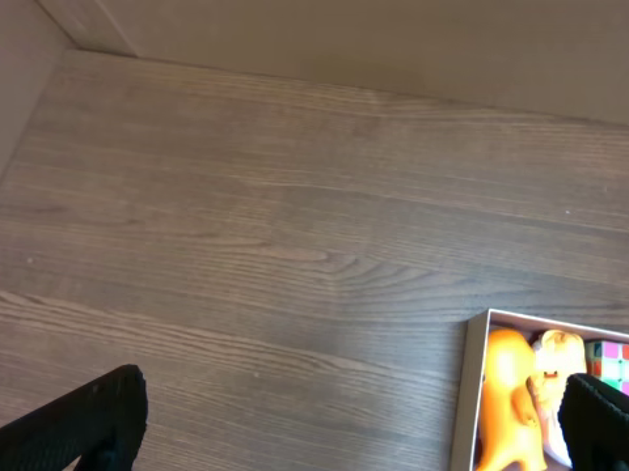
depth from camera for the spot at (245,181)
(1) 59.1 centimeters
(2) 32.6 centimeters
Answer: (1) 59.1 centimeters
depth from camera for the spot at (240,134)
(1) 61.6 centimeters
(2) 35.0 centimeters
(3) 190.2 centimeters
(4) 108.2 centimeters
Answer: (1) 61.6 centimeters
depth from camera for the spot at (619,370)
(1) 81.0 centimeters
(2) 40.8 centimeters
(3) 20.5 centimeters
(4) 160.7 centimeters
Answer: (2) 40.8 centimeters
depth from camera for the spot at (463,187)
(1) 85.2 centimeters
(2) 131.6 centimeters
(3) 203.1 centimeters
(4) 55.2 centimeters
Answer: (4) 55.2 centimeters
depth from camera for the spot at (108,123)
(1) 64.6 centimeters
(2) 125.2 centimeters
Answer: (1) 64.6 centimeters
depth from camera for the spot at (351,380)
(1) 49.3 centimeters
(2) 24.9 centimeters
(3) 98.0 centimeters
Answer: (1) 49.3 centimeters
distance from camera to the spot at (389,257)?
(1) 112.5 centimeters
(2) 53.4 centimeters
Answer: (2) 53.4 centimeters
